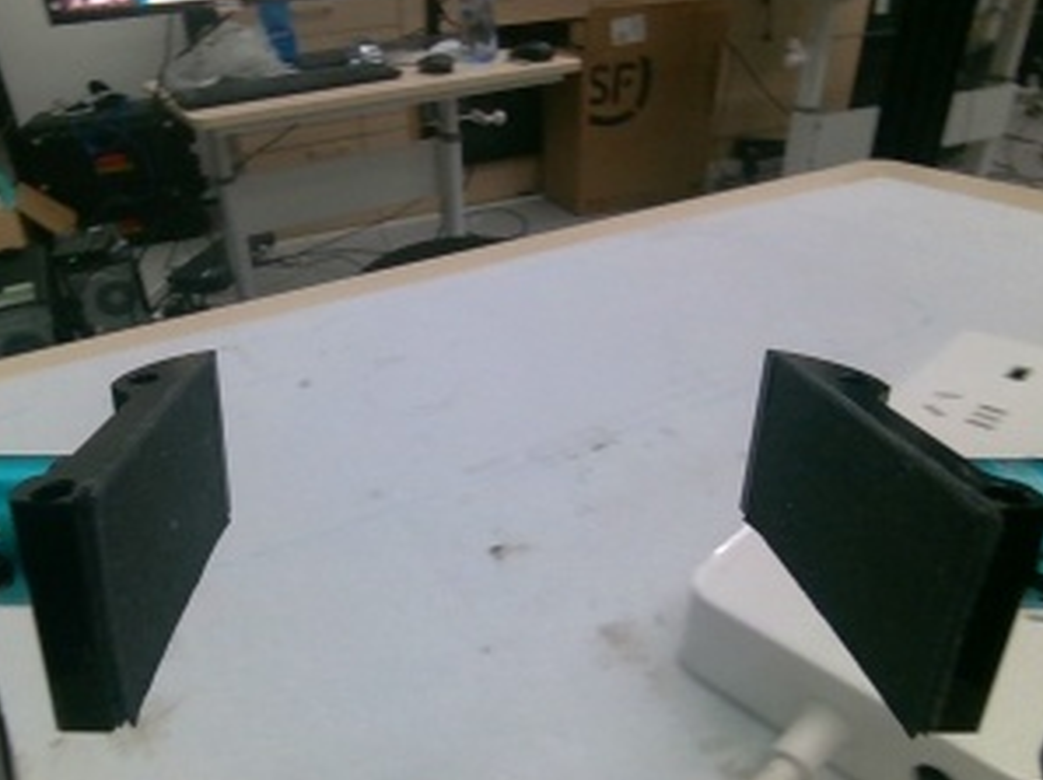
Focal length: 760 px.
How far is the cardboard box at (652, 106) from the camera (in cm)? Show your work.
True size ≈ 59.5 cm
Opposite edges: (547, 101), (711, 110)
Size in the image = √((711 − 547)² + (110 − 101)²) = 164 px
Distance from the camera = focal length × true size / size in the image = 760 × 59.5 / 164 = 275.7 cm
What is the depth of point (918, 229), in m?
0.509
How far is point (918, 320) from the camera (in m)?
0.397
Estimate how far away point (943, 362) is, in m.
0.300
